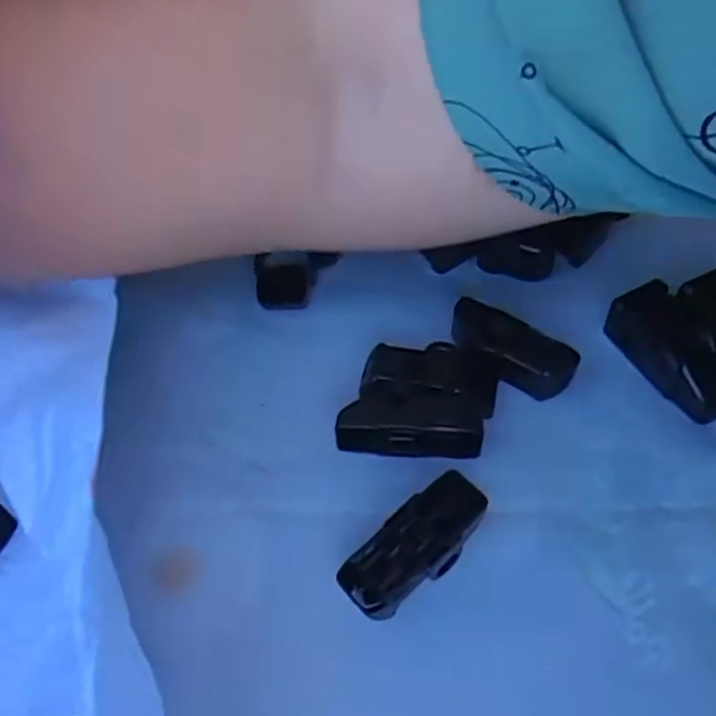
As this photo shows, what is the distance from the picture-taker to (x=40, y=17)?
0.574 ft

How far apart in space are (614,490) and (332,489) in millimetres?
91

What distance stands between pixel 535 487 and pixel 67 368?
0.15 meters

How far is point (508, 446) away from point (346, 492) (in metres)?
0.06

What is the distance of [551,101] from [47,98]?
0.418 ft

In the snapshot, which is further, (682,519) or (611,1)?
(682,519)

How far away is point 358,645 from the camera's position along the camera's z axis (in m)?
0.19

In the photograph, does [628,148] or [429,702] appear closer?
[628,148]

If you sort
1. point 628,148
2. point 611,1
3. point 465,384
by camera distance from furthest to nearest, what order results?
point 465,384 > point 628,148 > point 611,1

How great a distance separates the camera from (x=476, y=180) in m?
0.19

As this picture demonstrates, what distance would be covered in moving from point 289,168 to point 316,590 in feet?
0.41

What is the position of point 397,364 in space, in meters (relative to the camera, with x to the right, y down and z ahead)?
(0.014, 0.003, 0.233)

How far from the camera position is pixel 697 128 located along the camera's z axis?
0.502 ft

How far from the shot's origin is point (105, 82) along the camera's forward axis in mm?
180

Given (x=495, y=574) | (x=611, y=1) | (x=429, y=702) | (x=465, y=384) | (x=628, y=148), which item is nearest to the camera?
(x=611, y=1)

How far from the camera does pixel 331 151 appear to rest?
0.20 m

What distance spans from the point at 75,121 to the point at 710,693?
22.6cm

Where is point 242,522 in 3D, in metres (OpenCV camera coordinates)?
(-0.037, 0.053, 0.217)

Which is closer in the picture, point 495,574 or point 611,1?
point 611,1

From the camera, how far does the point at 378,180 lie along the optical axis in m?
0.20

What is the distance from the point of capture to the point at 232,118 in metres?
0.19

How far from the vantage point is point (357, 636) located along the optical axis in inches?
7.55

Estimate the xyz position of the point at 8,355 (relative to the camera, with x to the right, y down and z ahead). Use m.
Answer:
(-0.104, -0.001, 0.204)
